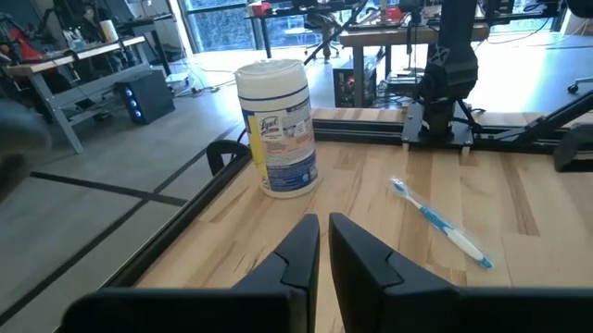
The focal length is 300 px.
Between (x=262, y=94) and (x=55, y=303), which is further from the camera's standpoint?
(x=55, y=303)

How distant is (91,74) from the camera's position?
3.163m

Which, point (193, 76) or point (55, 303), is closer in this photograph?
point (55, 303)

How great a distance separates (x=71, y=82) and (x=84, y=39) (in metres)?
0.583

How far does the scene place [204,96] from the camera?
12.854 ft

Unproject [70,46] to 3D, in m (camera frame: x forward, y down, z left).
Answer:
(2.904, -1.203, 2.227)

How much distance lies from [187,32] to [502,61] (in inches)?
183.40

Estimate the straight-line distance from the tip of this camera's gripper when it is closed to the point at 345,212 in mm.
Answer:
364

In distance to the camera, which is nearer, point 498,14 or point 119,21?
point 498,14

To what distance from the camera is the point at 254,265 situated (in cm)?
40.0

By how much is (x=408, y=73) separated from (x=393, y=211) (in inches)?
104.00

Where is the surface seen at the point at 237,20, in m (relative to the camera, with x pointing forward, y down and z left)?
(4.805, -2.395, 0.977)

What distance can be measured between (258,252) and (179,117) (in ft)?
10.948

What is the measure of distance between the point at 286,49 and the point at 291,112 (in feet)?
14.875

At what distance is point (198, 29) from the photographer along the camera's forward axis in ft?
16.699

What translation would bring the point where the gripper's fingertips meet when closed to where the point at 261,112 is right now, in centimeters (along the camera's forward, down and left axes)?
(31.9, -10.0, 6.2)

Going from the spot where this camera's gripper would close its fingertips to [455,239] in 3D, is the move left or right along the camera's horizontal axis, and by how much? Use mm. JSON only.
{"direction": "right", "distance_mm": 192}

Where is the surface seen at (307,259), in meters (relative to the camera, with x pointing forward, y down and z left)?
(0.070, 0.021, -0.002)

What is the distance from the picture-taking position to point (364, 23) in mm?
1898

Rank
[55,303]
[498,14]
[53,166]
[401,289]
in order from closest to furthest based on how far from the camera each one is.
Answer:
[401,289] < [55,303] < [498,14] < [53,166]

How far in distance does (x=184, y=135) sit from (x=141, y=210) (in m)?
1.134

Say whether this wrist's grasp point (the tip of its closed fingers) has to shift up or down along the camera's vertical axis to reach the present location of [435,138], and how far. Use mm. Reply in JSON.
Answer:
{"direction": "up", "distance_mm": 78}

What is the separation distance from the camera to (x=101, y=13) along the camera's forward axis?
3323 mm

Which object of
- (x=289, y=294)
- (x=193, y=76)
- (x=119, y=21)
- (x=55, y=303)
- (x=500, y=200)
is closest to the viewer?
(x=289, y=294)

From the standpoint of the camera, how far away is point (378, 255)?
7.2cm

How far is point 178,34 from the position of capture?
467.1 centimetres

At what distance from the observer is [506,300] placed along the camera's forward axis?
0.035m
